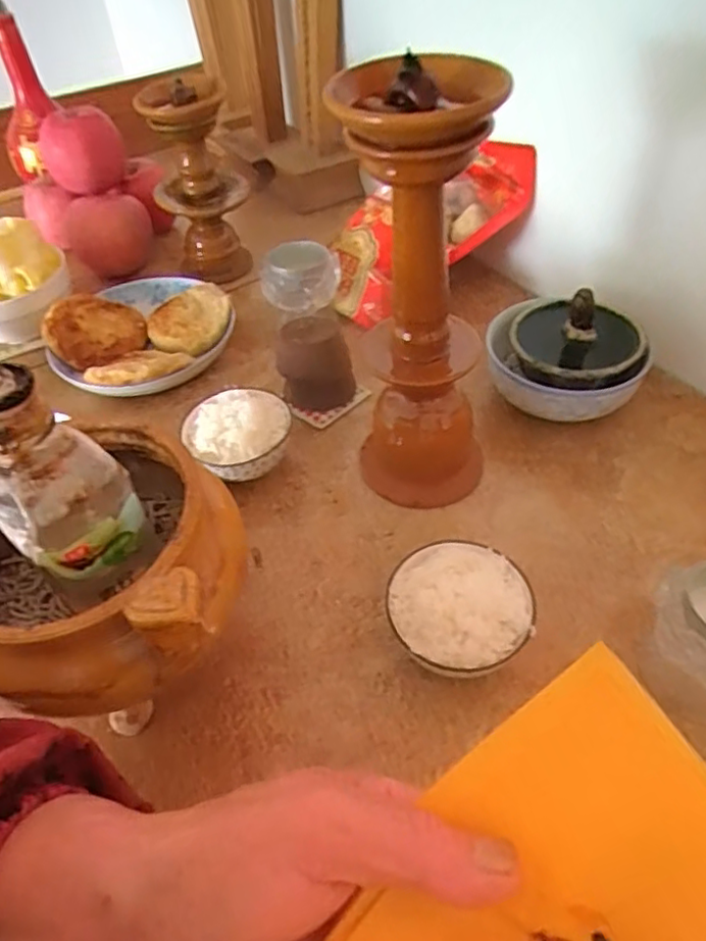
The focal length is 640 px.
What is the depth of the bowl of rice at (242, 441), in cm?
50.7
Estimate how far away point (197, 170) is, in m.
0.645
